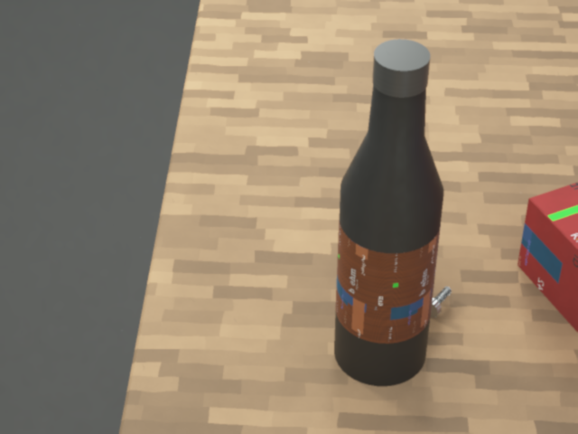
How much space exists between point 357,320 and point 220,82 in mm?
344

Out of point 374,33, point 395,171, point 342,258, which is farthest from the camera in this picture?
point 374,33

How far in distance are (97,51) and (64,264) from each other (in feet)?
2.101

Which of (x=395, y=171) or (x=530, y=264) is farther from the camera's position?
(x=530, y=264)

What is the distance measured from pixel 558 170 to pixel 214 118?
10.77 inches

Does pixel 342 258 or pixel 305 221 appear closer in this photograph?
pixel 342 258

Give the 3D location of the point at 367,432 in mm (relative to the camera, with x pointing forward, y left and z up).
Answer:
(765, -48, -132)

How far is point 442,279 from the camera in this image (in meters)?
0.866

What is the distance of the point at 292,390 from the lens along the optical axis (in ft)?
2.593

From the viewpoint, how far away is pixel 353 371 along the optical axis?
792 millimetres

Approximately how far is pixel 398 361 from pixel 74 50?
193.0 cm

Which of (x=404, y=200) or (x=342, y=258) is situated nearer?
(x=404, y=200)

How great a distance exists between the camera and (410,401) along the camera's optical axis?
78.3 cm

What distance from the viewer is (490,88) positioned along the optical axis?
1.037 metres

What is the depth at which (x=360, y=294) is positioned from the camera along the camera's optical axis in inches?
29.35

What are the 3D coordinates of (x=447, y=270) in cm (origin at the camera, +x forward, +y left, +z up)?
(87.2, -11.1, -3.8)

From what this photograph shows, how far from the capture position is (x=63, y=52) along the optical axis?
2.581m

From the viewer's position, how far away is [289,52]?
107.5 cm

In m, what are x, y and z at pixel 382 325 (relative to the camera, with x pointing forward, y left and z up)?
(0.756, -0.057, -0.066)

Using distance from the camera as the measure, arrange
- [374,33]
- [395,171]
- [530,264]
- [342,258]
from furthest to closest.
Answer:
[374,33] → [530,264] → [342,258] → [395,171]

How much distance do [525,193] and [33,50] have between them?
182.6 cm

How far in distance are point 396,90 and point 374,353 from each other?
189 millimetres

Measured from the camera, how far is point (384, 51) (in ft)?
2.180
